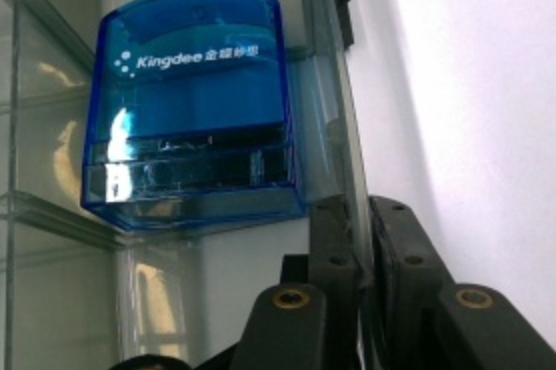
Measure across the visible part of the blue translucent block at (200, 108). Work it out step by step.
True size ≈ 5.0 cm
Edge pixels: (88, 115), (289, 104)
Apparent size = √((289 - 88)² + (115 - 104)²) = 201 px
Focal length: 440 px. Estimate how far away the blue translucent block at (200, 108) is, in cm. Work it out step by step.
Depth = focal length · true size / apparent size = 440 · 5.0 / 201 = 10.9 cm
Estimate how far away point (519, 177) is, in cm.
11.2
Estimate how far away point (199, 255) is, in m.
0.118
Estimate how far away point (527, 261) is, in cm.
10.7
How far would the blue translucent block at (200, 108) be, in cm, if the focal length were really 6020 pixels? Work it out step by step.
Depth = focal length · true size / apparent size = 6020 · 5.0 / 201 = 149.8 cm
